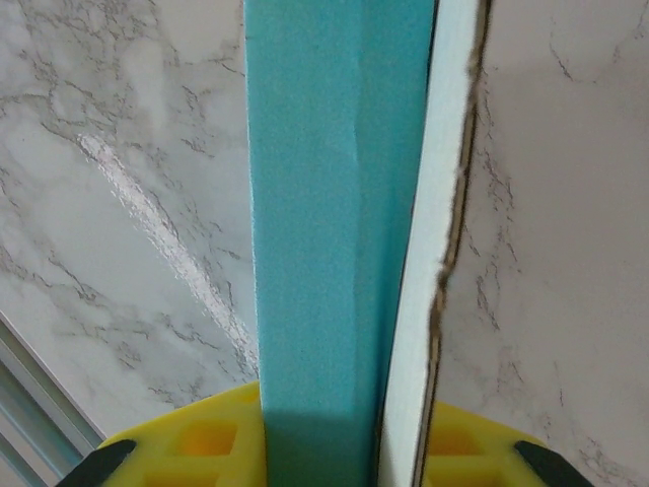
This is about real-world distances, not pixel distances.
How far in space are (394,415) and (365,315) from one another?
0.64 inches

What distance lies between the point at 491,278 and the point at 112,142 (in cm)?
19.5

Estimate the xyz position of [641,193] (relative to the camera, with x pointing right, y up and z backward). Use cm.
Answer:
(14.8, 2.5, -18.4)

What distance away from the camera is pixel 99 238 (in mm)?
199

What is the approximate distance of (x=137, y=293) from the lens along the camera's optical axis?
20.3 cm

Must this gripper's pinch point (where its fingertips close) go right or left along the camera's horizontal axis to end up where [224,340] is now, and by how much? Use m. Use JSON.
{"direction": "left", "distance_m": 0.052}

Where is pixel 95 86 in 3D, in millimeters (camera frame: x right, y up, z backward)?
(-108, 75, -186)

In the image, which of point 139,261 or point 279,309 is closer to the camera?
point 279,309

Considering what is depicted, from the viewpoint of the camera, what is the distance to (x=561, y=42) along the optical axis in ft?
0.57

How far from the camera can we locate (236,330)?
204 millimetres

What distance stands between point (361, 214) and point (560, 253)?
17.0 cm

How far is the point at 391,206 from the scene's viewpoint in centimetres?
6.0

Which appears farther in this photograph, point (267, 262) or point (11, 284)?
point (11, 284)

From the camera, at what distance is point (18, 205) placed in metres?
0.20

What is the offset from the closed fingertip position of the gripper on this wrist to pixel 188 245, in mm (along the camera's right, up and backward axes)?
(-68, 37, -105)

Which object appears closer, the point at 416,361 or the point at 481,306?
the point at 416,361

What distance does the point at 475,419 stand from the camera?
71 millimetres

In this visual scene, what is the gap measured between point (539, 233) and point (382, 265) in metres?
0.16

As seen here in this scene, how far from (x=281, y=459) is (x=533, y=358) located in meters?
0.17

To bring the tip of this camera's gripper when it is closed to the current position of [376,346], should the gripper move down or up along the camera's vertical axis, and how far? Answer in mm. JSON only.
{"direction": "up", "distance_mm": 20}

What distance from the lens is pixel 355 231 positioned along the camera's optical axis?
0.06 meters

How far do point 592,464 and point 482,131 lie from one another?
0.18m

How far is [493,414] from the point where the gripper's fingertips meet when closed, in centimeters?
15.2

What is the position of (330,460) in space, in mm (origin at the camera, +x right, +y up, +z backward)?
(1, -37, -69)

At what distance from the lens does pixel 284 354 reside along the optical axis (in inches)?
2.54
